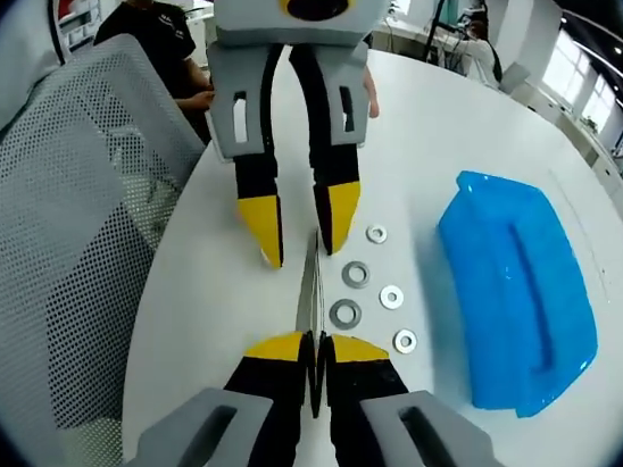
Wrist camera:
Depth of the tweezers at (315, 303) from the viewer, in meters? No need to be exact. 0.14 m
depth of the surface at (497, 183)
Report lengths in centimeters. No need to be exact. 15 cm
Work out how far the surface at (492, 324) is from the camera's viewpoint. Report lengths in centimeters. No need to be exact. 11 cm
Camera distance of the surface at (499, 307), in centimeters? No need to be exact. 10 cm
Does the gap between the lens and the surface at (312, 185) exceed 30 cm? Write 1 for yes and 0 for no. 0
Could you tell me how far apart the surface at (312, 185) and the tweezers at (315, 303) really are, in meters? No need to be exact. 0.10 m
